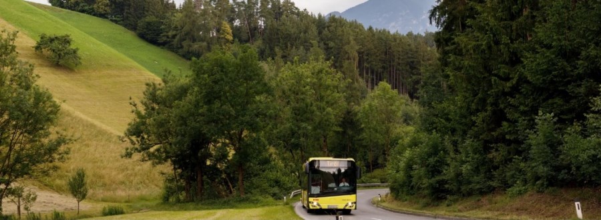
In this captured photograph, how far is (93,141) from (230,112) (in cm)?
2788

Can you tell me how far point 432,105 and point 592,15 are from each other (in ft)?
56.4

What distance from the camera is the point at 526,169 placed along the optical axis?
62.9ft

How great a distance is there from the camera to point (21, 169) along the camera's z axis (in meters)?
30.3

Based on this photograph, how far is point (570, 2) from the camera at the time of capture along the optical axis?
706 inches

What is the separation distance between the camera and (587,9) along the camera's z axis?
672 inches

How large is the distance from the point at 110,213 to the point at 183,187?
11471 mm

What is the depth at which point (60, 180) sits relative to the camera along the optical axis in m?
45.2

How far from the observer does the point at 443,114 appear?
96.3 feet

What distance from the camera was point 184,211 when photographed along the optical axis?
30344 millimetres

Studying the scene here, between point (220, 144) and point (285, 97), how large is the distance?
45.2ft

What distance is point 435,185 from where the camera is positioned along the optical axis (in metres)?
26.1

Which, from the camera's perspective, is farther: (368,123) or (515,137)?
(368,123)

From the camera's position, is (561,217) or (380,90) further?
(380,90)

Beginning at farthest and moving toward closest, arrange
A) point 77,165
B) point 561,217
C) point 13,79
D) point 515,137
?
point 77,165 → point 13,79 → point 515,137 → point 561,217

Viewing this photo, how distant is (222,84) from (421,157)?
15.9m

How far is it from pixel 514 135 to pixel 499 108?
5.29 ft

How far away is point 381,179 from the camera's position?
210 feet

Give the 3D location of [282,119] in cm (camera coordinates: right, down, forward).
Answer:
(-202, 103, 5291)

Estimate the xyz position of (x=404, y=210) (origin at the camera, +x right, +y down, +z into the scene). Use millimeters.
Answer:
(6011, 5817, 26875)

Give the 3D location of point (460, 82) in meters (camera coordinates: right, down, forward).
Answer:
(7.92, -1.37, 23.00)

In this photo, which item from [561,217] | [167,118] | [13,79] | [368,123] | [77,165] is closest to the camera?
[561,217]
